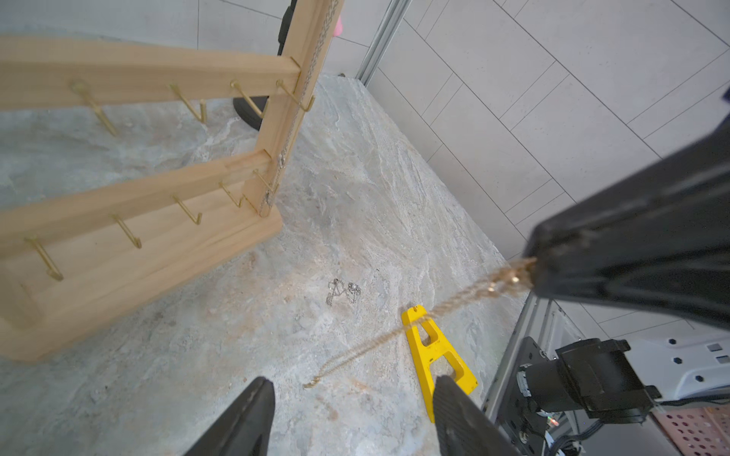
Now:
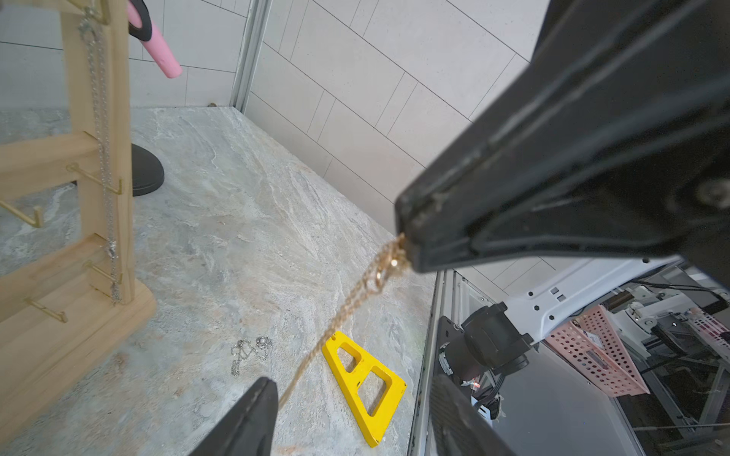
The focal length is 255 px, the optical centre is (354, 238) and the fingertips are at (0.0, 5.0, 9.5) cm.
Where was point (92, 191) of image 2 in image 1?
[280, 109]
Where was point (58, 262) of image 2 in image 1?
[242, 162]
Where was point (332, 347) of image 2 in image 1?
[413, 317]
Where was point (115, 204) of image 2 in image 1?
[299, 119]
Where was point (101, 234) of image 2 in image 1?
[269, 150]
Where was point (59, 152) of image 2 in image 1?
[276, 68]
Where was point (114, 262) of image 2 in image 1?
[279, 172]
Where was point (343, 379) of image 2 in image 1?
[418, 349]
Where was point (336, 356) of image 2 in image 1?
[414, 327]
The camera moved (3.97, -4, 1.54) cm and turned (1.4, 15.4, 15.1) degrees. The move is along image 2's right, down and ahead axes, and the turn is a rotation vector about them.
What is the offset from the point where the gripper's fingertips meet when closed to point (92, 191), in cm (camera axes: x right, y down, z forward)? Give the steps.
In image 1: (280, 109)
Lens distortion: small
Without the rotation = (280, 109) rotated by (-1.4, -15.4, -15.1) degrees = (163, 135)
Disparity in x = 163 − 92 = 71 px
Pixels from centre = 163 − 354 = -191 px
Depth = (focal length × move right − pixels from centre × move ahead) / disparity = (255 × 3.97 − (-191) × 1.54) / 71 = (1012.35 − (-294.14)) / 71 = 1306.49 / 71 = 18.4 cm
Right of the camera = (x − centre x) × depth / focal length = (92 − 354) × 18.4 / 255 = -18.9 cm
Down from the camera = (y − centre y) × depth / focal length = (191 − 238) × 18.4 / 255 = -3.4 cm
Offset = (right, down, depth) − fingertips = (-18.9, -3.4, 18.4) − (0.0, 5.0, 9.5) = (-18.9, -8.4, 8.9) cm
Between the fingers? no
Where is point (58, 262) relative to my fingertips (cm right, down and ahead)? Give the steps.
In image 1: (242, 162)
Lens distortion: small
Without the rotation = (242, 162) rotated by (-1.4, -15.4, -15.1) degrees = (129, 203)
Disparity in x = 129 − 58 = 71 px
Pixels from centre = 129 − 354 = -225 px
Depth = (focal length × move right − pixels from centre × move ahead) / disparity = (255 × 3.97 − (-225) × 1.54) / 71 = (1012.35 − (-346.5)) / 71 = 1358.85 / 71 = 19.1 cm
Right of the camera ≈ -22.3 cm
Down from the camera ≈ 1.6 cm
Offset = (right, down, depth) − fingertips = (-22.3, 1.6, 19.1) − (0.0, 5.0, 9.5) = (-22.3, -3.4, 9.6) cm
Between the fingers? no
